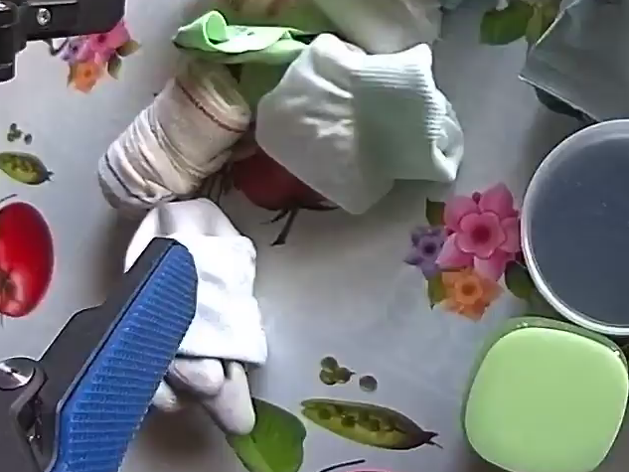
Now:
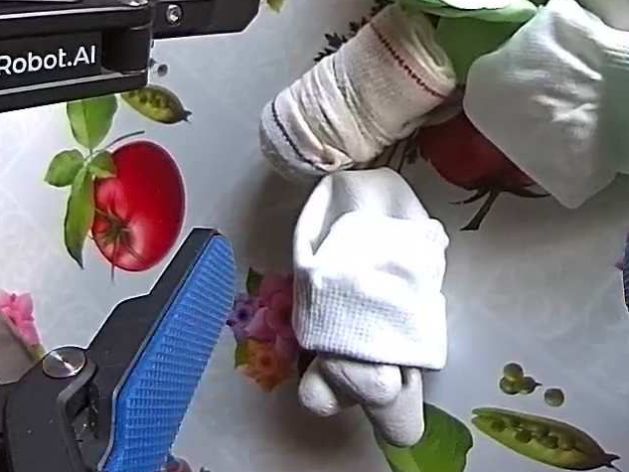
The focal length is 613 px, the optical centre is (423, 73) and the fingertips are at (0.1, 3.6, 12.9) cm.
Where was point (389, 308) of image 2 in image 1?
[205, 310]
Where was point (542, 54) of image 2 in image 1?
[302, 82]
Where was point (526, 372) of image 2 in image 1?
[340, 363]
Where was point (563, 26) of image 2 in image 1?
[318, 57]
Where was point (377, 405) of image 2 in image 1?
[206, 397]
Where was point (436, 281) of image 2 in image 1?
[246, 286]
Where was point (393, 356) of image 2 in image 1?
[213, 350]
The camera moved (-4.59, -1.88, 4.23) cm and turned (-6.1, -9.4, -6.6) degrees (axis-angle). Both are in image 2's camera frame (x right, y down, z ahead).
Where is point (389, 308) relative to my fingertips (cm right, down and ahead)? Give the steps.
In image 1: (205, 310)
Lens distortion: too large to triangulate
Depth by eye ≈ 19.4 cm
Right of the camera ≈ -1.1 cm
Down from the camera ≈ 7.9 cm
From the fingertips = (right, down, depth) - fingertips = (-1.1, 7.9, 19.4) - (0.1, 3.6, 12.9) = (-1.2, 4.3, 6.5) cm
Would the fingertips close on that exact spot? no
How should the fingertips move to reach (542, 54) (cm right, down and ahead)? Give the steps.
In image 1: (302, 82)
Lens distortion: small
With the camera's turn undone = (302, 82) rotated by (6.1, 9.4, 6.6) degrees = (407, 9)
Shift in x = 407 - 542 = -135 px
Pixels from centre = 407 - 423 = -16 px
Depth = (focal length * move right - pixels from centre * move ahead) / shift = (613 * (-4.59) - (-16) * 4.23) / (-135) = (-2813.67 - (-67.68)) / (-135) = -2745.99 / (-135) = 20.3 cm
Right of the camera = (x - centre x) * depth / focal length = (542 - 423) * 20.3 / 613 = 3.9 cm
Down from the camera = (y - centre y) * depth / focal length = (54 - 73) * 20.3 / 613 = -0.6 cm
From the fingertips = (right, down, depth) - fingertips = (3.9, -0.6, 20.3) - (0.1, 3.6, 12.9) = (3.8, -4.2, 7.4) cm
Would the fingertips close on that exact spot? no
